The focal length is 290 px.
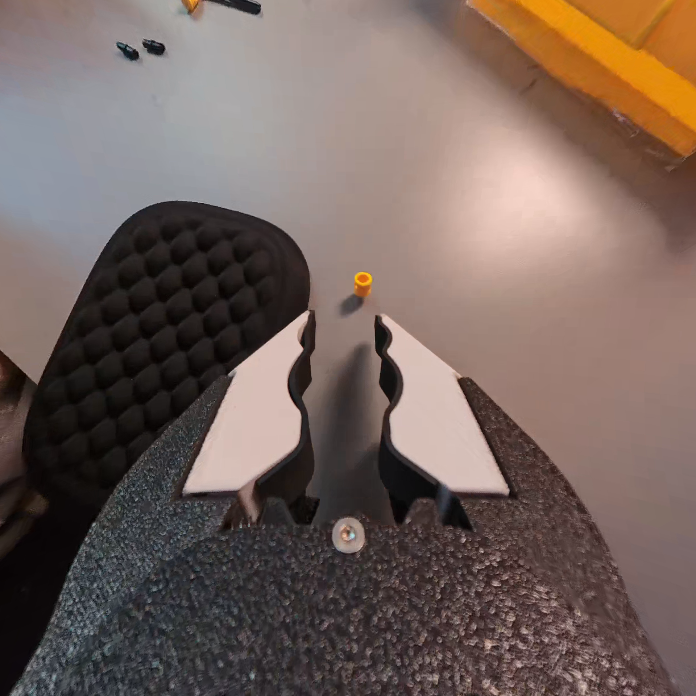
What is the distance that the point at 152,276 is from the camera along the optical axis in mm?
164

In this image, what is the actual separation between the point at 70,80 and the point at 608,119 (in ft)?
1.205

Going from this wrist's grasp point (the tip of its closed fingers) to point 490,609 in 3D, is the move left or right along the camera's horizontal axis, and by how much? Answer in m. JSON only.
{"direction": "right", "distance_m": 0.021}

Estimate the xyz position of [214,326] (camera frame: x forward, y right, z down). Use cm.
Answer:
(15.4, -7.1, -1.1)

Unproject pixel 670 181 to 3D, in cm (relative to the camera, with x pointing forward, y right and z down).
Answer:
(16.6, 18.3, -9.4)

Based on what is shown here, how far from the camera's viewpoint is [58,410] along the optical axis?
152 mm

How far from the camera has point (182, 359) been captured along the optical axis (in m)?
0.152

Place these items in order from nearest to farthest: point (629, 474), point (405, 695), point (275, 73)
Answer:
1. point (405, 695)
2. point (629, 474)
3. point (275, 73)

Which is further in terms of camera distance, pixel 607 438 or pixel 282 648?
pixel 607 438

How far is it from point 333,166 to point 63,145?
0.193 m

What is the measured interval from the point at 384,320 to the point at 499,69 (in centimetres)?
19.4

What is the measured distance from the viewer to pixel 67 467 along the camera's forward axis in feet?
0.479

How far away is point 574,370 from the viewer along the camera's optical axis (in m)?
0.153

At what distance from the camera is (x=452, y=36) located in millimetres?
194

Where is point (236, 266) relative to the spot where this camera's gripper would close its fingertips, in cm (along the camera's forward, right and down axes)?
(0.8, -6.1, -3.1)

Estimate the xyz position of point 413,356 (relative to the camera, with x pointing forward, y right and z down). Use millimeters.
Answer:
(105, 24, 3)

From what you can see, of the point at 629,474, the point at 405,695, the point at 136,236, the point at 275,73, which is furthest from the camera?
the point at 275,73

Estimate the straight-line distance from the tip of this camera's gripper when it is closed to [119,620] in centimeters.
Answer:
12.7

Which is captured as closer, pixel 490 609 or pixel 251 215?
pixel 490 609

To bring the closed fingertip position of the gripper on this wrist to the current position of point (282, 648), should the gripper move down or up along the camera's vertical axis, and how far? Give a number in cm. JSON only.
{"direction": "down", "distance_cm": 5.5}

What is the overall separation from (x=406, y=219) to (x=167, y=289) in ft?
0.468

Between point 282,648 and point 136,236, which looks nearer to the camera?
point 282,648

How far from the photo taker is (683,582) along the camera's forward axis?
133mm

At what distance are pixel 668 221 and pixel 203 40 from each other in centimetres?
32.4

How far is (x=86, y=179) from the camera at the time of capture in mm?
199

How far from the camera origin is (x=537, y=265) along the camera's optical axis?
0.164 m

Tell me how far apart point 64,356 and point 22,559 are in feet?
0.508
